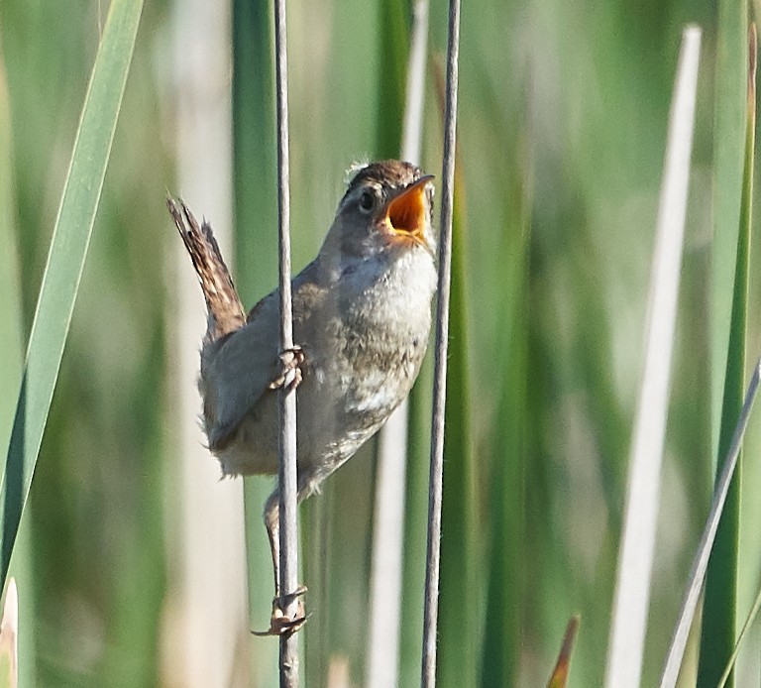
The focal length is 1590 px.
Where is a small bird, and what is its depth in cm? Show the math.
Pixel: (330, 339)
Edges: (271, 632), (405, 165)
Span in the image = sqrt((405 - 271)**2 + (632 - 165)**2) = 486 px
Real span ~ 9.6 cm
Distance from the camera = focal length * real span / span in the image = 1590 * 9.6 / 486 = 31.4 cm
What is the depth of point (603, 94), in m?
0.335
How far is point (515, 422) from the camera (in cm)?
32.1
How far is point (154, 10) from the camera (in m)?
0.359
